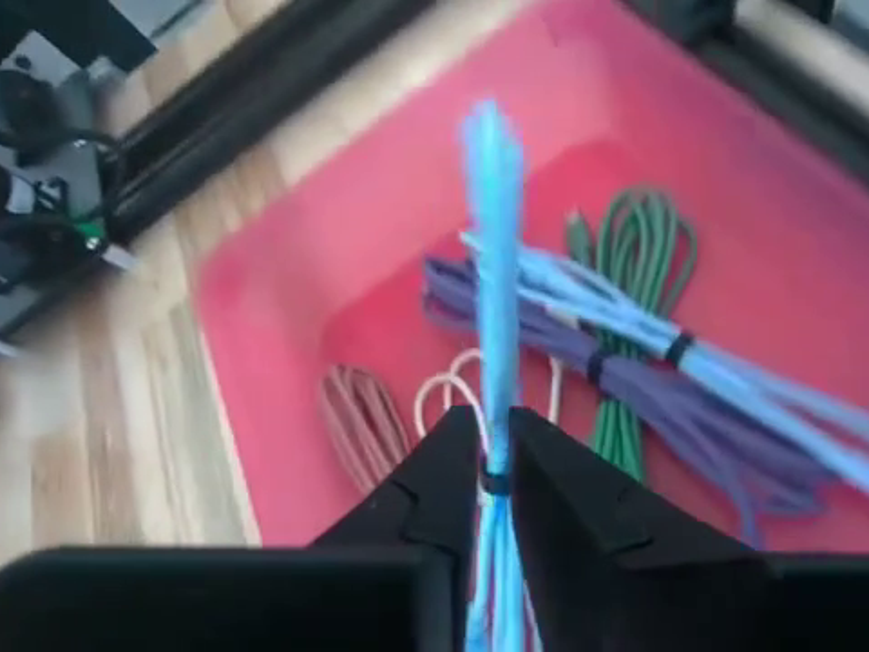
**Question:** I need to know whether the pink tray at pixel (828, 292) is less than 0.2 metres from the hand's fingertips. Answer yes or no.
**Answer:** Yes.

